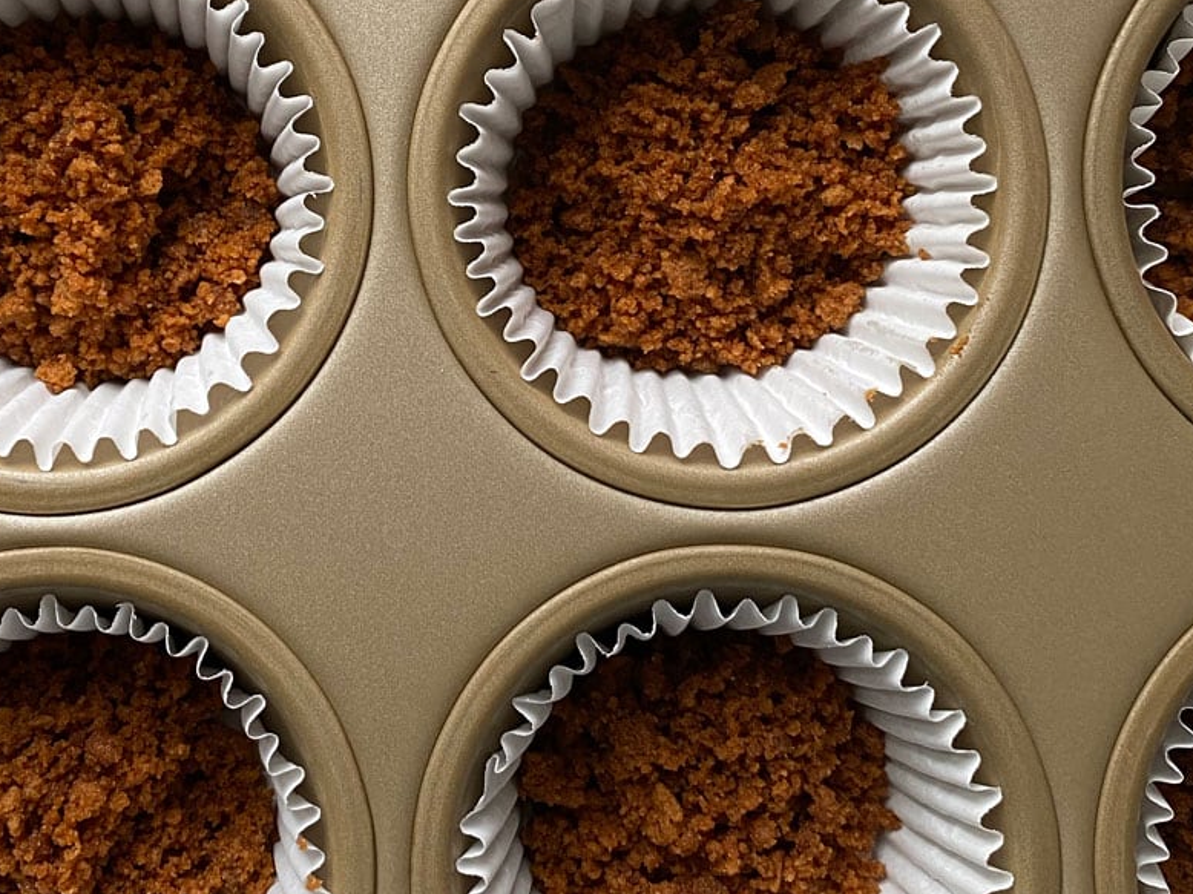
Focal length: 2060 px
Input: I want to know how far the brown speculoos crumb at (706, 190) is from the camera. Answer in inches. Roughly is fine. Answer in a sentence.
Output: The brown speculoos crumb at (706, 190) lies at roughly 10 in from the camera.
Input: In this picture, how far from the camera is the spot at pixel (686, 223)? Answer in inches. Roughly is fine. Answer in a sentence.
Output: From where the picture was taken, the spot at pixel (686, 223) is about 10 in away.
Input: how about the spot at pixel (772, 414), is it farther than 22 in from the camera
Output: No
Input: How far into the scene is the spot at pixel (282, 325), counting from the camera? Answer in inches. Roughly is fine. Answer in a sentence.
Output: The distance between the lens and the spot at pixel (282, 325) is 10 in.
Input: What's the distance between the spot at pixel (497, 721) and the brown speculoos crumb at (706, 190)? Answer in inches. Roughly is fine. Answer in a sentence.
Output: In the real scene, the spot at pixel (497, 721) and the brown speculoos crumb at (706, 190) are separated by 3 in, point to point.
